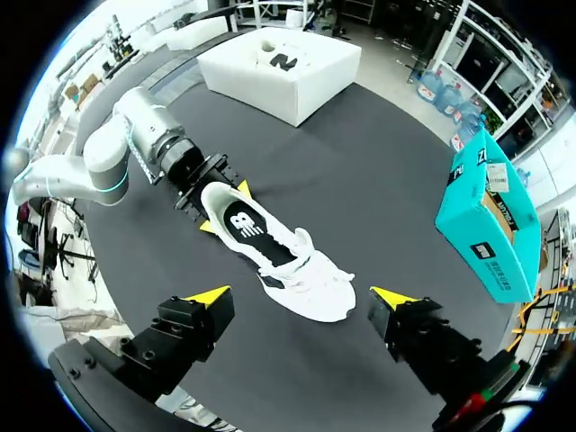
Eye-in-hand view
Input: What's the depth to the spot at (424, 114)?
Options: 151.0 centimetres | 96.9 centimetres
Output: 151.0 centimetres
Input: The spot at (203, 94) closer than 20 centimetres to the lens?
Options: No | Yes
Output: No
Input: Would you say the spot at (153, 166) lies more than 60 centimetres from where the camera is?
Options: Yes | No
Output: No
Input: Depth-wise, which is further back, the spot at (300, 323) or the spot at (391, 148)?
Options: the spot at (300, 323) | the spot at (391, 148)
Output: the spot at (391, 148)
Input: Depth to the spot at (349, 136), please.
Options: 21.2 centimetres | 41.1 centimetres | 79.5 centimetres
Output: 41.1 centimetres
Input: What's the camera depth reading for the spot at (454, 254)?
Options: 34.2 centimetres | 22.2 centimetres | 52.7 centimetres
Output: 34.2 centimetres
